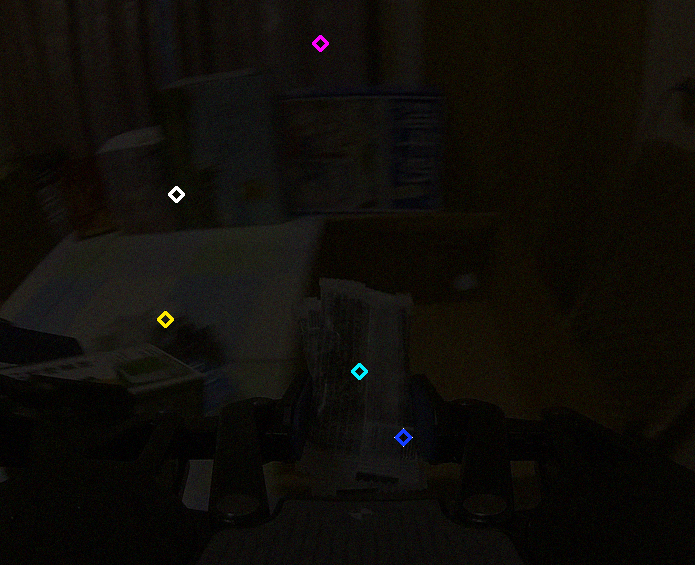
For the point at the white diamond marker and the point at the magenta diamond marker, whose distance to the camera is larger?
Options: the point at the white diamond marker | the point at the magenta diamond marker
the point at the magenta diamond marker
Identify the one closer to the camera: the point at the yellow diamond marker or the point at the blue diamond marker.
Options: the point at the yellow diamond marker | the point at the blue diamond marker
the point at the blue diamond marker
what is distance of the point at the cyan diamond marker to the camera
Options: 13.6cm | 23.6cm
13.6cm
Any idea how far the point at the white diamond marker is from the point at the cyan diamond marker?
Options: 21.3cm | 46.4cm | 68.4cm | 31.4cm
68.4cm
